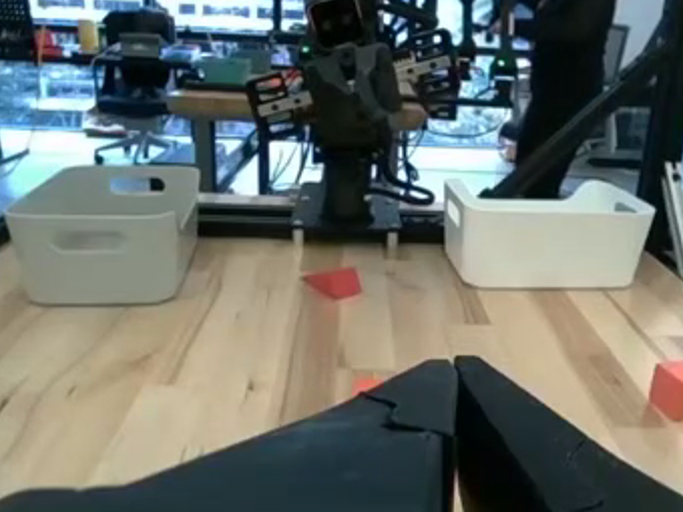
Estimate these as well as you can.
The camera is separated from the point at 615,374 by 48.4 centimetres.
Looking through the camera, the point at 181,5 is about 400.0 centimetres away.
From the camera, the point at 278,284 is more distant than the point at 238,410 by 20.8 centimetres.
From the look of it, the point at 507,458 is 6.9 centimetres from the camera.
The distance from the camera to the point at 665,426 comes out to 42.1 centimetres.
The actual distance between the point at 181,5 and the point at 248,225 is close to 364.6 centimetres.
